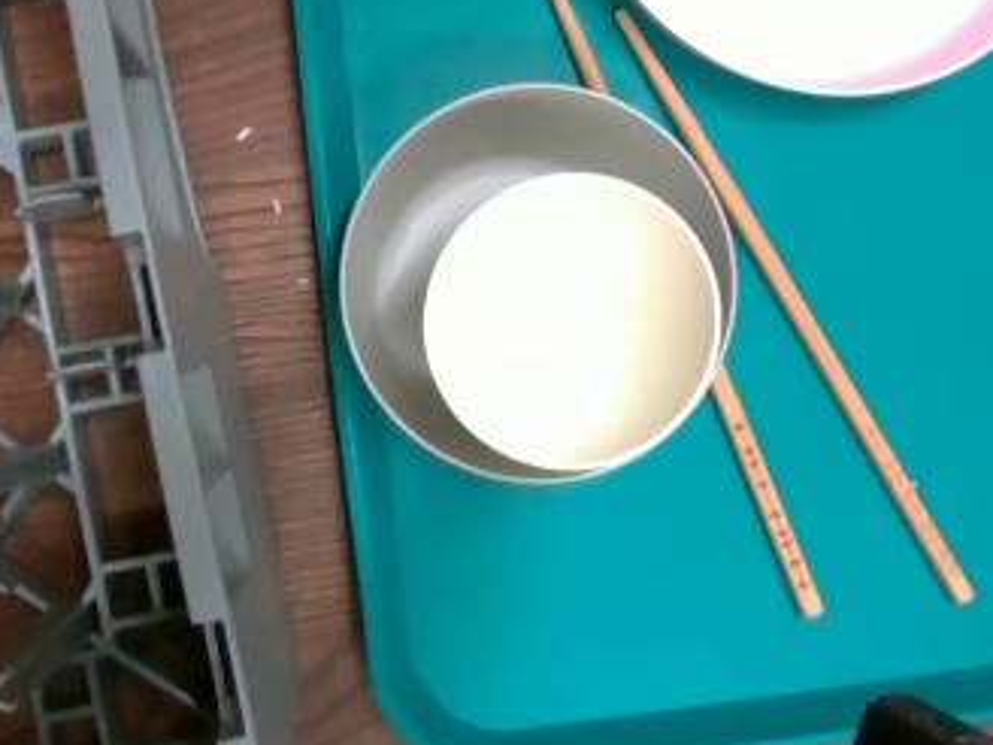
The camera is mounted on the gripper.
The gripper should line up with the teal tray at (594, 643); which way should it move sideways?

right

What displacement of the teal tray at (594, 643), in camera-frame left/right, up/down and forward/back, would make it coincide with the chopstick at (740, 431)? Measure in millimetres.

right 51, up 74, forward 0

